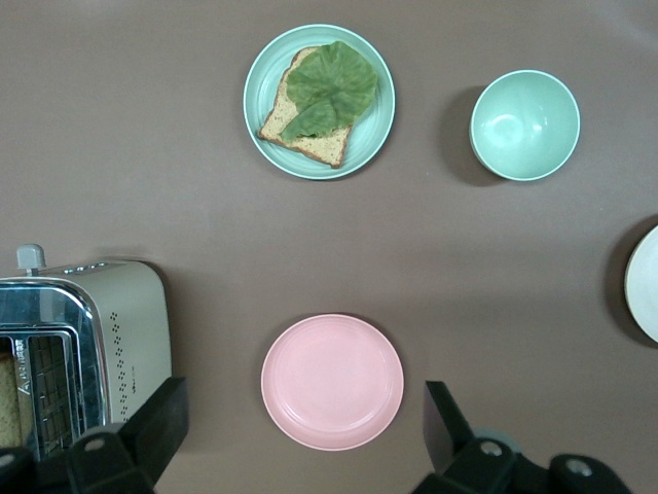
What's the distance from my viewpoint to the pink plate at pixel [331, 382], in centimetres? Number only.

57.2

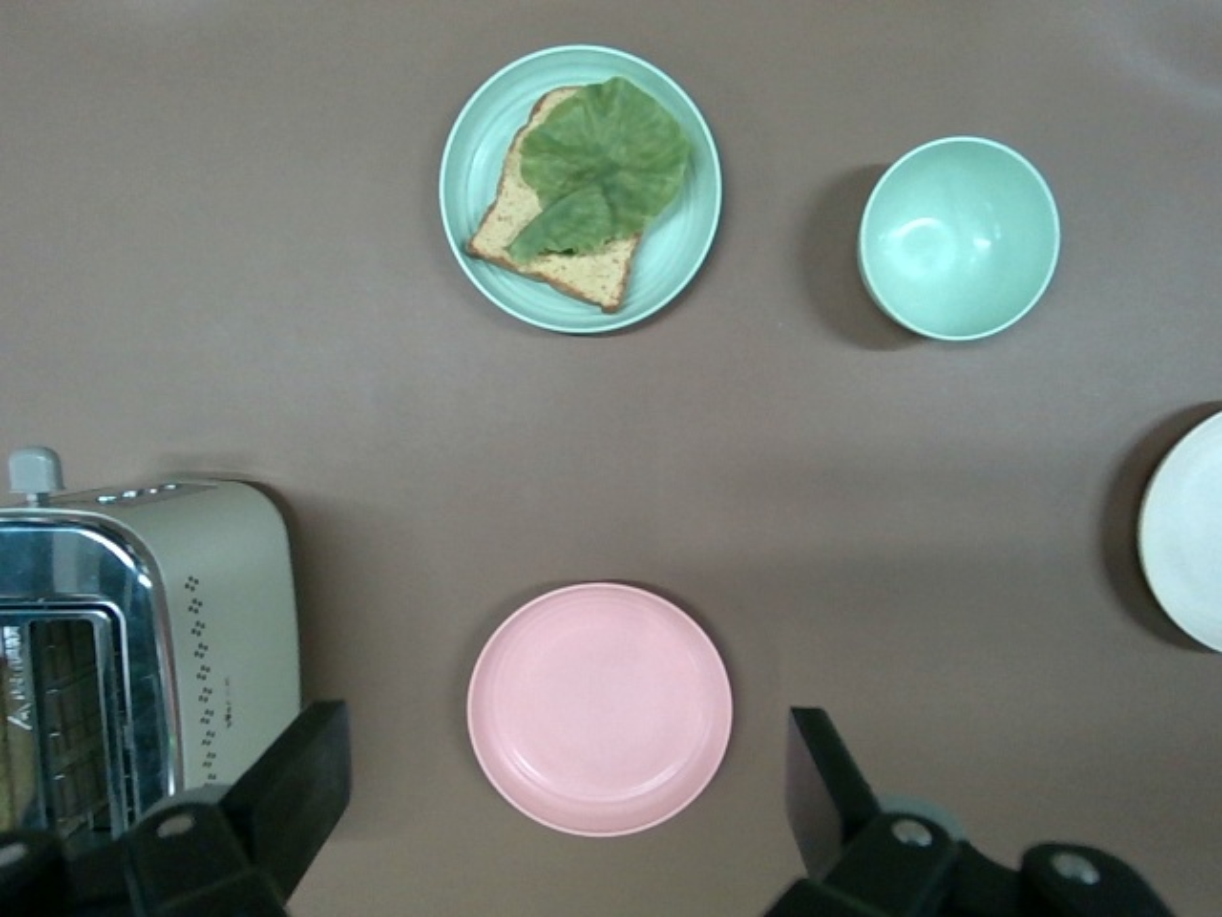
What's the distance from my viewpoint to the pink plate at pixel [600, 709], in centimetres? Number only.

57.2

